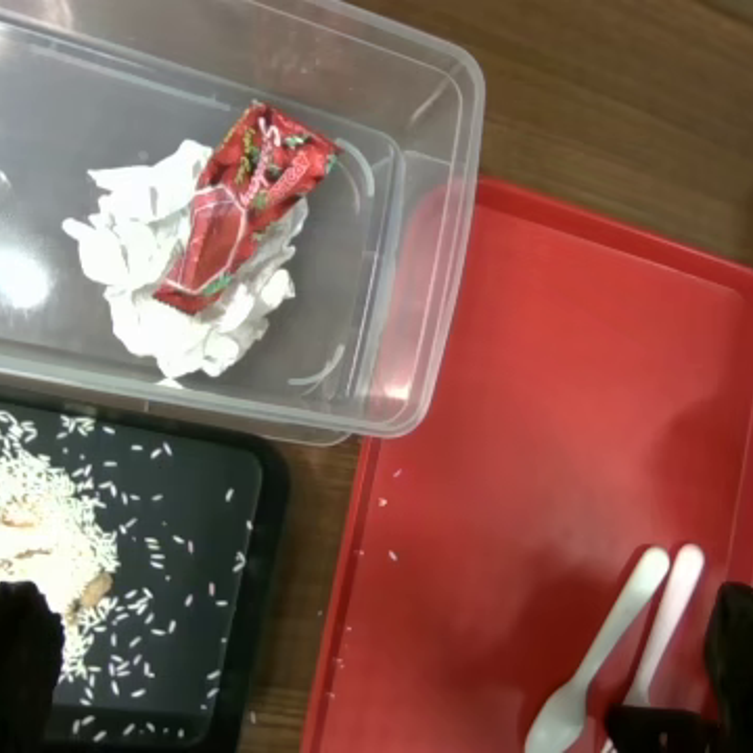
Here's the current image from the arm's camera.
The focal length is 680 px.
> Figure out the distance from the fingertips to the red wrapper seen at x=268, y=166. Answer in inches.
Looks like 12.3 in.
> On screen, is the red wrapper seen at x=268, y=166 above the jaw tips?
Yes.
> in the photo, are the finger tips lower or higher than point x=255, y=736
In the photo, the finger tips appear higher than point x=255, y=736.
